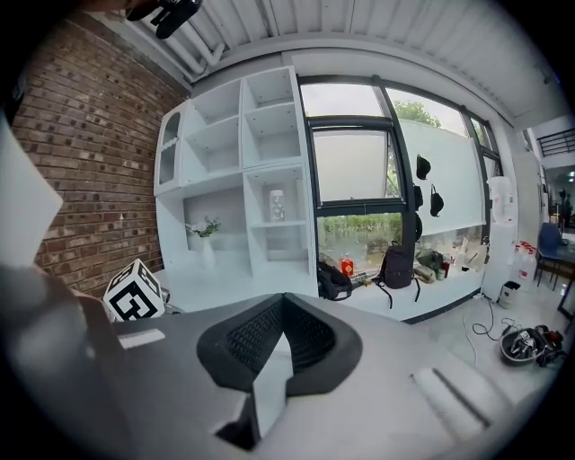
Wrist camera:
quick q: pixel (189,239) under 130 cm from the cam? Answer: Yes.
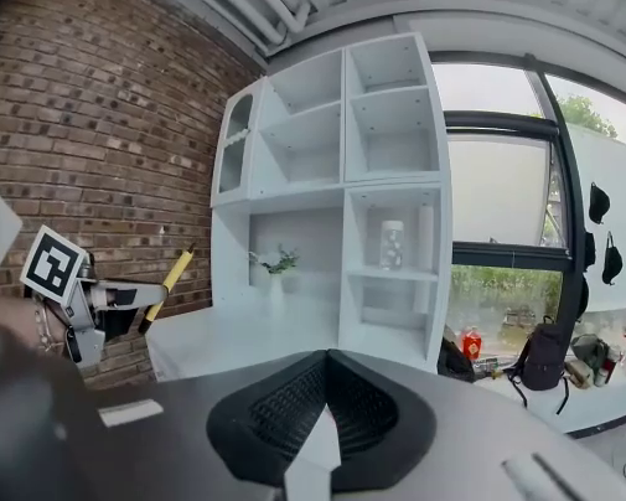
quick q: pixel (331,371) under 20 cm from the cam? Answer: Yes.
